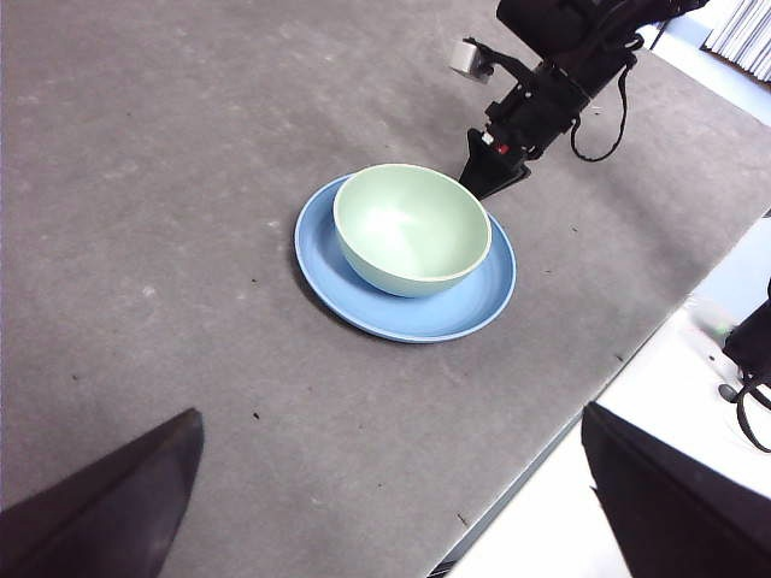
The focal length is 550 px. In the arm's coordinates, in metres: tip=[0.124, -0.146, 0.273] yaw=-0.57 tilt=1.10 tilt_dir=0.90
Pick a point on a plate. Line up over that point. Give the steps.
Plate: pixel (446, 316)
Going straight down, the gripper lands: below the picture
Gap right in the picture ≈ 0.091 m
Gap up in the picture ≈ 0.236 m
Picture right, in the arm's axes = (cos(yaw), sin(yaw)) = (cos(-0.57), sin(-0.57)) = (0.842, -0.540)
Picture up, in the arm's axes = (-sin(yaw), cos(yaw)) = (0.540, 0.842)
Move = gap right × picture right + gap up × picture up = 0.091 × (0.842, -0.540) + 0.236 × (0.540, 0.842) = (0.204, 0.150) m
New position = tip + move = (0.124, -0.146) + (0.204, 0.150) = (0.328, 0.004) m
Length of the move = √(0.204² + 0.150²) = 0.253 m
Lined up already (within 0.02 m)? 0.253 ≥ 0.02, so no
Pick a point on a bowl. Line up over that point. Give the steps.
Bowl: pixel (413, 231)
Going straight down, the gripper lands: below the picture
Gap right in the picture ≈ 0.063 m
Gap up in the picture ≈ 0.326 m
Picture right, in the arm's axes = (cos(yaw), sin(yaw)) = (cos(-0.57), sin(-0.57)) = (0.842, -0.540)
Picture up, in the arm's axes = (-sin(yaw), cos(yaw)) = (0.540, 0.842)
Move = gap right × picture right + gap up × picture up = 0.063 × (0.842, -0.540) + 0.326 × (0.540, 0.842) = (0.229, 0.240) m
New position = tip + move = (0.124, -0.146) + (0.229, 0.240) = (0.353, 0.094) m
Length of the move = √(0.229² + 0.240²) = 0.332 m
Lined up already (within 0.02 m)? 0.332 ≥ 0.02, so no
